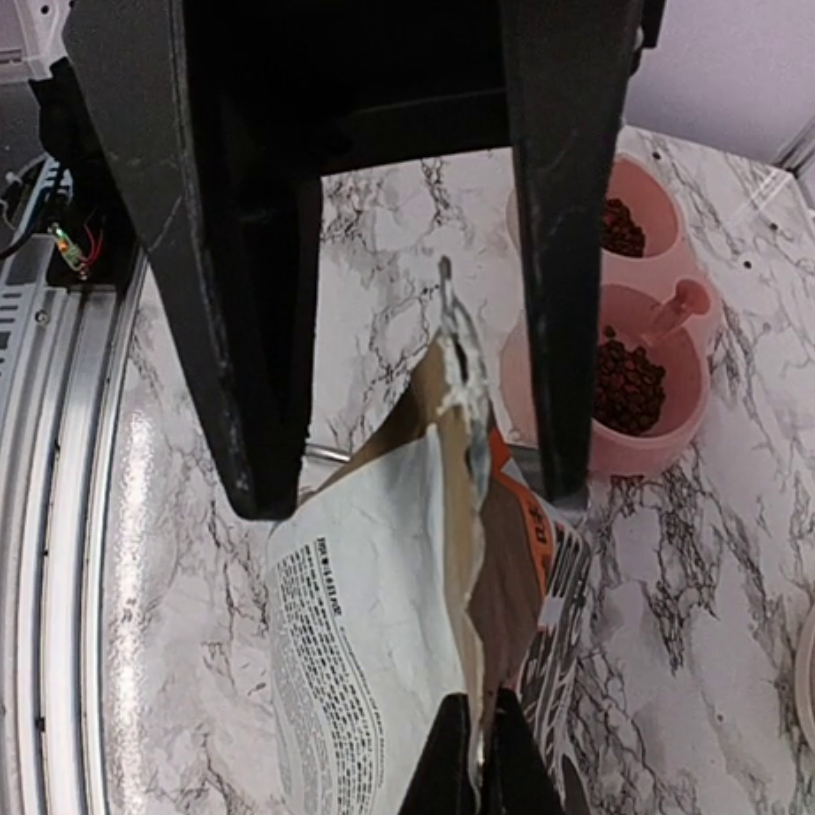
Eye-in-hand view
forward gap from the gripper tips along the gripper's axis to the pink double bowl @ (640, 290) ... 15.0 in
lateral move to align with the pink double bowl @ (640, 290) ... right: 5.1 in
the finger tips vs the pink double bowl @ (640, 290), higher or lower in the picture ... lower
